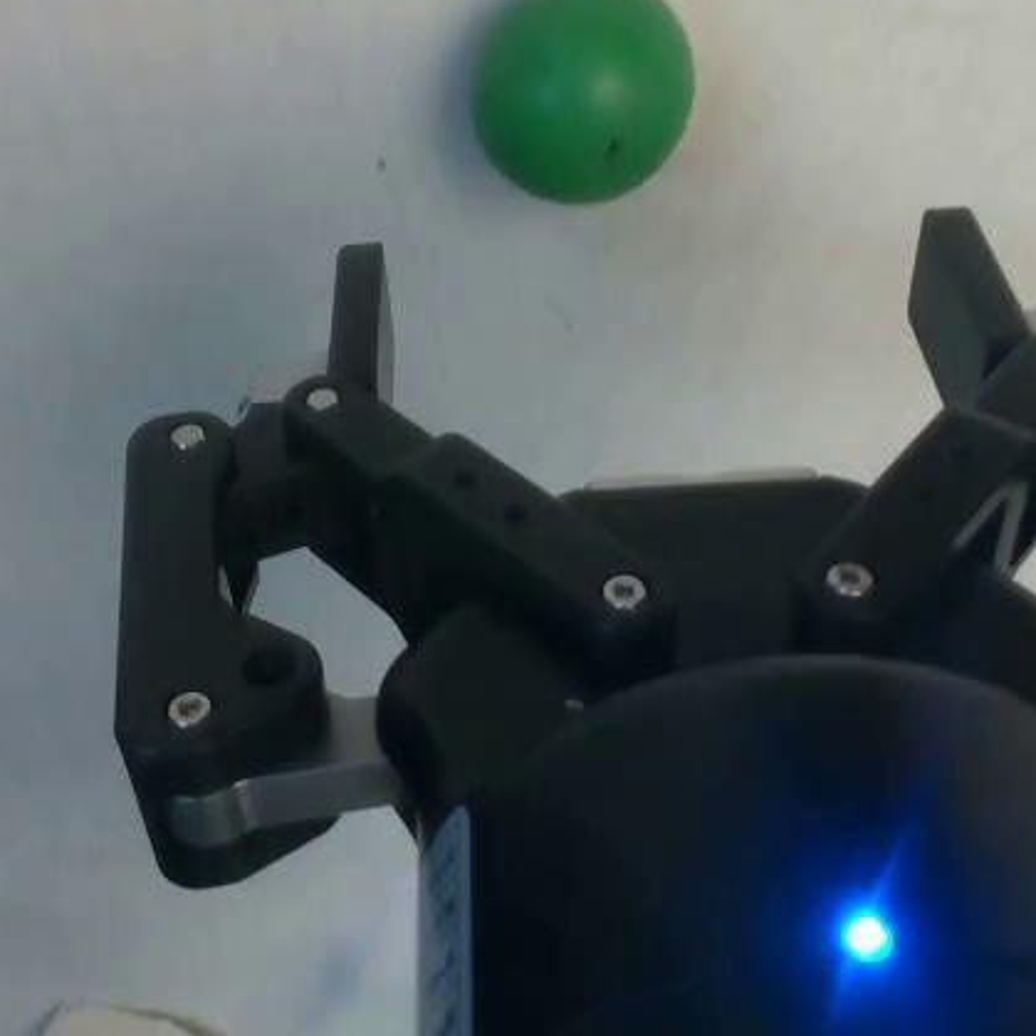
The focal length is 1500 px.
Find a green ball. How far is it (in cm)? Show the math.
Pixel: (582, 80)
Edges: (471, 86), (693, 86)
Span in pixels = 693 - 471 = 222 px
Physical span ≈ 4.3 cm
Distance from the camera = focal length · physical span / span in pixels = 1500 · 4.3 / 222 = 29.1 cm
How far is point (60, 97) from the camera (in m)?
0.32
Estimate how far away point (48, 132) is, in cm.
32.9
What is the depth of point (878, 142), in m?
0.33
